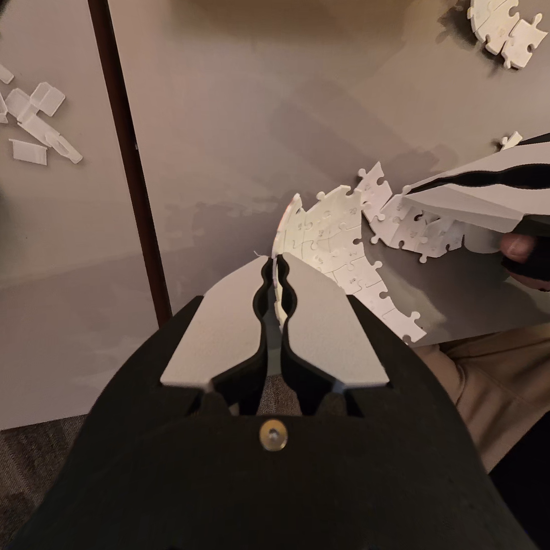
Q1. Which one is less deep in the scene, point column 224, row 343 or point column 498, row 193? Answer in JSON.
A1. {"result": "point column 224, row 343"}

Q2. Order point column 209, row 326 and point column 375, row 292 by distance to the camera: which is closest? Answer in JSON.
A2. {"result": "point column 209, row 326"}

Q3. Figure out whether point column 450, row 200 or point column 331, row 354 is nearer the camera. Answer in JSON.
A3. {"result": "point column 331, row 354"}

